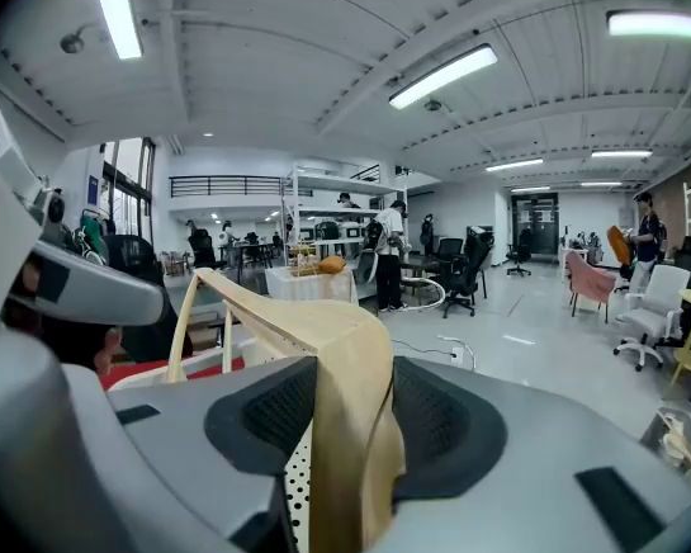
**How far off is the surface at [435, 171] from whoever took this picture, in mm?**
about 4125 millimeters

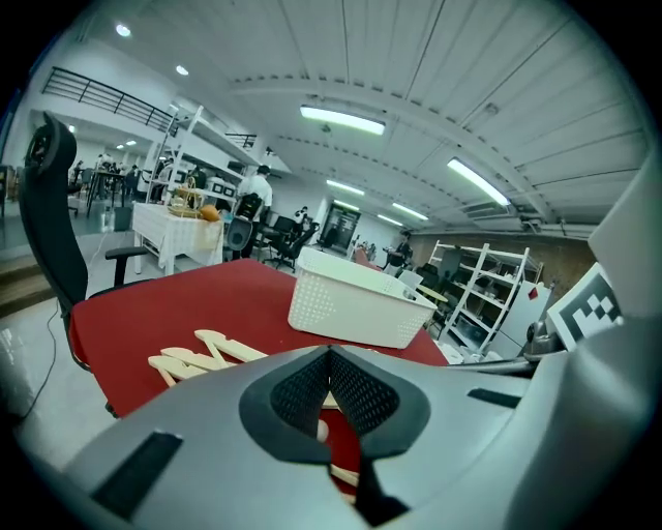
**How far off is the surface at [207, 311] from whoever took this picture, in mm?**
about 266 millimeters

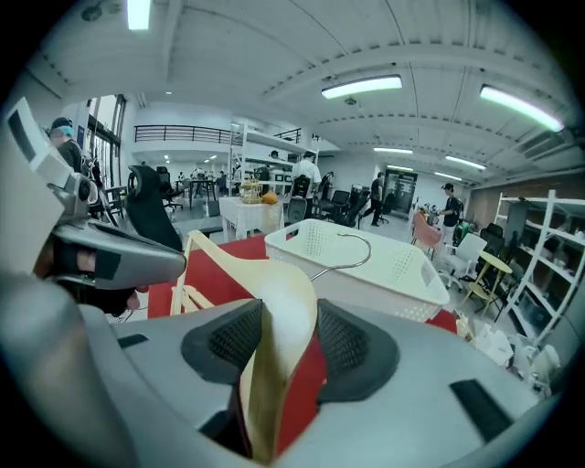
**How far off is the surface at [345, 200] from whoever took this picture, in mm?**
about 3570 millimeters

